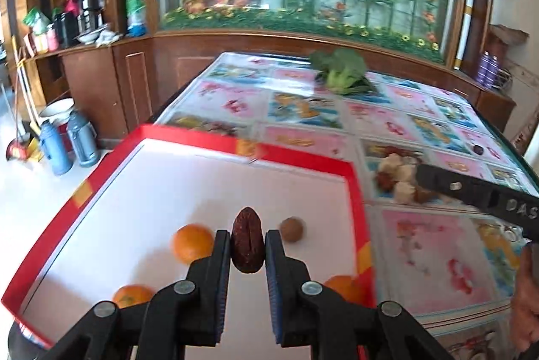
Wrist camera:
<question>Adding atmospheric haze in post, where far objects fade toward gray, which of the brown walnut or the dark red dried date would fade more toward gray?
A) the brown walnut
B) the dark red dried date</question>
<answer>A)</answer>
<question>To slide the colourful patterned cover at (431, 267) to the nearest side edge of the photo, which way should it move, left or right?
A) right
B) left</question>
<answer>A)</answer>
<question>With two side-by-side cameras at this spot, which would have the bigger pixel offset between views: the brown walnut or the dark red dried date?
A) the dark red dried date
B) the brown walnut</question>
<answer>A)</answer>
